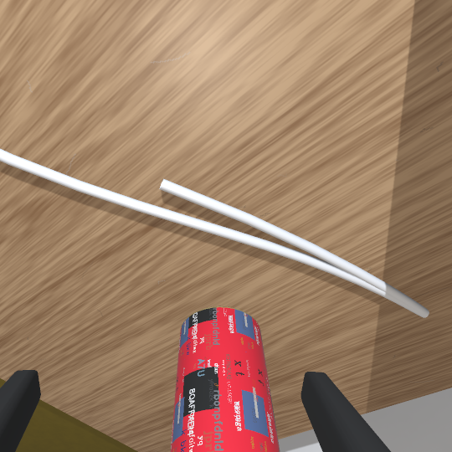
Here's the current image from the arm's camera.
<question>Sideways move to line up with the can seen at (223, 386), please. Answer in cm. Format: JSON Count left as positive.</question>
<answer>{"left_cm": -2.8}</answer>
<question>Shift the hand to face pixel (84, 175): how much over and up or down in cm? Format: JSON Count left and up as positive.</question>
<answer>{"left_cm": 5.5, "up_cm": 4.6}</answer>
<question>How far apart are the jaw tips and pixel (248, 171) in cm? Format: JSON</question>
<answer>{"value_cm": 12.9}</answer>
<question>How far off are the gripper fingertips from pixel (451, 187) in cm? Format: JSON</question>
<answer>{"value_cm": 19.8}</answer>
